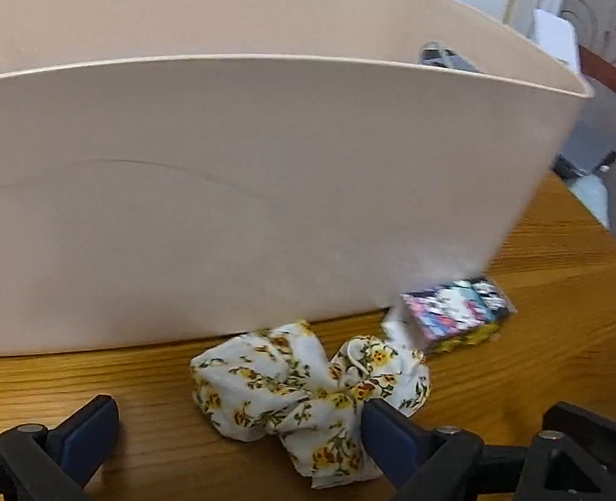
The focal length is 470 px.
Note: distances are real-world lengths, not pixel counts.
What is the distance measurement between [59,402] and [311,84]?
136mm

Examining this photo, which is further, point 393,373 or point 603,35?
point 603,35

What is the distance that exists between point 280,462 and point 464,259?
0.109m

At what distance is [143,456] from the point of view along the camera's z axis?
5.45 inches

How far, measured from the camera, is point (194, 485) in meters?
0.135

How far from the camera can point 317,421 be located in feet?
0.448

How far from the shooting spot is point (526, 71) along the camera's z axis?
194mm

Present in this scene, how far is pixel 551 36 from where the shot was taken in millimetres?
523

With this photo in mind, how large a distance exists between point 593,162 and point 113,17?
58.4cm

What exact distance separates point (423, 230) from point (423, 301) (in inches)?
1.52

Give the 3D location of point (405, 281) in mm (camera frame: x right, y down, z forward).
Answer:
(39, 12, 182)

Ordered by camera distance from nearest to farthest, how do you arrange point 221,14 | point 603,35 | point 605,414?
point 605,414, point 221,14, point 603,35

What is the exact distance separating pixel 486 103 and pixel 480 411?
0.123m

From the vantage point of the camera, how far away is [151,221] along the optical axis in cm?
11.3

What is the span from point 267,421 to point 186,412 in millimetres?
35

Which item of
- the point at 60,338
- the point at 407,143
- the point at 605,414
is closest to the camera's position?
the point at 407,143

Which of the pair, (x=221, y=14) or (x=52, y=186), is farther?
(x=221, y=14)

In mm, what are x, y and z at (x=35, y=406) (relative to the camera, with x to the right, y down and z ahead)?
(-97, 56, 141)

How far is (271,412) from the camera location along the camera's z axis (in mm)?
137

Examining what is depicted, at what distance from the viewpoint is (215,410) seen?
0.472 feet

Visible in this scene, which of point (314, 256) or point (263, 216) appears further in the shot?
point (314, 256)

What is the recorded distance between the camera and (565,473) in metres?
0.080

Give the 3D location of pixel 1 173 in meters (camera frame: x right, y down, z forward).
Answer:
(-0.067, -0.019, 0.087)
